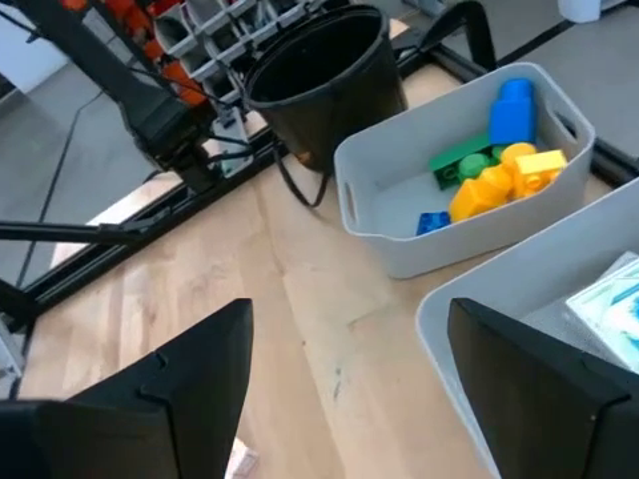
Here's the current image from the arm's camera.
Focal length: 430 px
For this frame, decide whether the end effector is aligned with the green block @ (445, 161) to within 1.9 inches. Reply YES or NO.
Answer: NO
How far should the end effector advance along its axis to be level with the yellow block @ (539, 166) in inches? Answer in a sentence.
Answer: To be level with the yellow block @ (539, 166), the gripper must still advance 8.9 inches.
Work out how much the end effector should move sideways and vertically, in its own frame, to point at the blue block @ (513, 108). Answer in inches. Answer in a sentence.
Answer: In the gripper frame, pointing the fingers straight at the blue block @ (513, 108) calls for a shift of 6.6 inches to the right and 1.3 inches up.
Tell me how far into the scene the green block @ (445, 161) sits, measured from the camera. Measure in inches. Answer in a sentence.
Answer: The green block @ (445, 161) appears at a camera distance of 16.4 inches.
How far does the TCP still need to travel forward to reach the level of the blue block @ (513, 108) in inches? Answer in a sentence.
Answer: The along-axis distance from the fingertips to the blue block @ (513, 108) works out to 11.6 inches.
